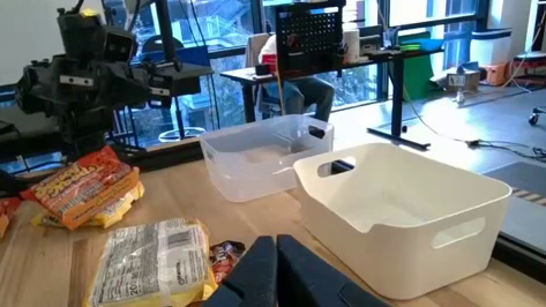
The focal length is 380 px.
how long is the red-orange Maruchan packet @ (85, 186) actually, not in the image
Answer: 13 centimeters
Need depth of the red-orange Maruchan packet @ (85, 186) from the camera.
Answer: 54 centimeters
